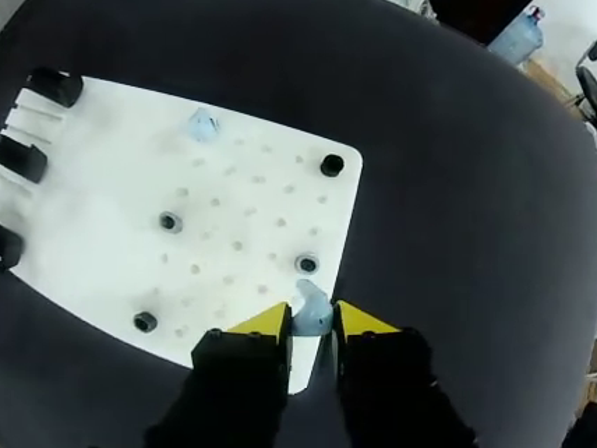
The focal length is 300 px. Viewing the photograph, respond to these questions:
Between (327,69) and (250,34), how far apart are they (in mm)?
68

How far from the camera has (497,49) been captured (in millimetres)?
1081

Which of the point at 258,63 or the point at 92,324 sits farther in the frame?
the point at 258,63

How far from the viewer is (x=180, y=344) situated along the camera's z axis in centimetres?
15.5

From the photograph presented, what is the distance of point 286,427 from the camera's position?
0.159 metres

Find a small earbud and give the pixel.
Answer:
[310, 300]

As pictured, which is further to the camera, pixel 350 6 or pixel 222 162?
pixel 350 6

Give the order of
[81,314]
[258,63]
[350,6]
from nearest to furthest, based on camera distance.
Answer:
[81,314]
[258,63]
[350,6]

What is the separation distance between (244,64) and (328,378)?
22.1 centimetres

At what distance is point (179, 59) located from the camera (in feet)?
0.601

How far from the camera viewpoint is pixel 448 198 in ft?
0.649

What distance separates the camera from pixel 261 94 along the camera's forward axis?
0.618ft

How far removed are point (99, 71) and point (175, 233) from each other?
0.500ft

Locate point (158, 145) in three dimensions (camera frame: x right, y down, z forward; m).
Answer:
(-0.090, -0.048, 0.168)

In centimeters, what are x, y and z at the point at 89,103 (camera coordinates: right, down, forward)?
(-15.6, -8.3, 16.3)

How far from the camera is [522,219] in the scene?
0.208 meters

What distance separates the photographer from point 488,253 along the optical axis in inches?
7.76

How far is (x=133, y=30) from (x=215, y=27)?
76 mm
